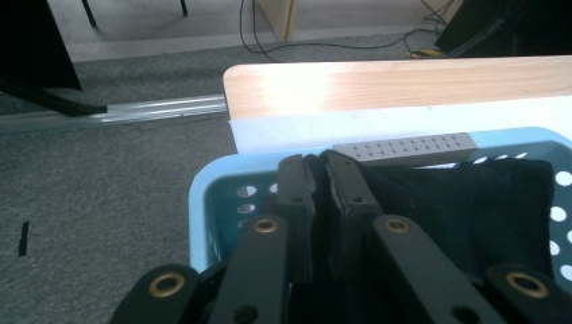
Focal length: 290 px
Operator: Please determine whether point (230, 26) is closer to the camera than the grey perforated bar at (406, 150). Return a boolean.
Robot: False
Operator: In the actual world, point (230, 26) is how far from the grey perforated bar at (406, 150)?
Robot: Approximately 153 cm.
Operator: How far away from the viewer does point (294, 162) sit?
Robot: Approximately 11 cm.
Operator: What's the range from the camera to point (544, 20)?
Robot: Approximately 120 cm.
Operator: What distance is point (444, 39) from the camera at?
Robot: Approximately 145 cm.
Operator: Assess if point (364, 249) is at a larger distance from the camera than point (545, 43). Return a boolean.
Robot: False
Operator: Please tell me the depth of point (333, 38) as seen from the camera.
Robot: Approximately 156 cm.
